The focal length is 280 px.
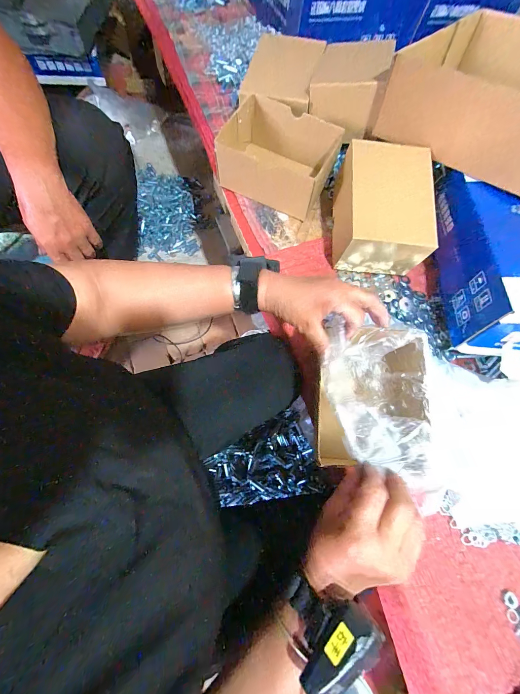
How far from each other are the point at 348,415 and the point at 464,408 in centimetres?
23.4

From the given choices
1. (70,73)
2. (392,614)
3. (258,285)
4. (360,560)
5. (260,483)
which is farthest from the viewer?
(70,73)

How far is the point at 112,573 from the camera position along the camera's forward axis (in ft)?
0.610

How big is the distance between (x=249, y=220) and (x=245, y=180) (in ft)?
0.603

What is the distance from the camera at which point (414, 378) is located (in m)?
0.337

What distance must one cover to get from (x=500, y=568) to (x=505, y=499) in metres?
0.093

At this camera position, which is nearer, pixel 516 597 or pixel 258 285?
pixel 258 285

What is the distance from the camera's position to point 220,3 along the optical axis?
80.7 centimetres

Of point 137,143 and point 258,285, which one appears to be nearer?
point 258,285

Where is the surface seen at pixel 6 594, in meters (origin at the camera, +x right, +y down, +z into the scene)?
(-0.132, 0.129, 0.148)

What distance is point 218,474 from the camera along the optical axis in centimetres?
67.7

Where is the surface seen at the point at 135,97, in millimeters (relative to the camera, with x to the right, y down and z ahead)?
(-527, -1055, 1198)

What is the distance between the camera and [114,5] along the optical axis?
3.406 feet

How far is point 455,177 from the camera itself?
45.9cm

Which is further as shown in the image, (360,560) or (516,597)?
(516,597)

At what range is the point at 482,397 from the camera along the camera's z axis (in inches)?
16.02

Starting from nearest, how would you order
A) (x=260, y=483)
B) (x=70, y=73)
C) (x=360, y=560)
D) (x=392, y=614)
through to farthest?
(x=360, y=560) → (x=392, y=614) → (x=260, y=483) → (x=70, y=73)

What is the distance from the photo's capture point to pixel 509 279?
36.6 centimetres

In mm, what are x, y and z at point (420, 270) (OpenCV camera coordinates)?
(295, -141, 520)

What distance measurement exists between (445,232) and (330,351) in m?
0.348

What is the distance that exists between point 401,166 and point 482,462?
1.513 ft

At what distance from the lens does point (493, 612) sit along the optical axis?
0.358 m

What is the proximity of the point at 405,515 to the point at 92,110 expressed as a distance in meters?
0.771
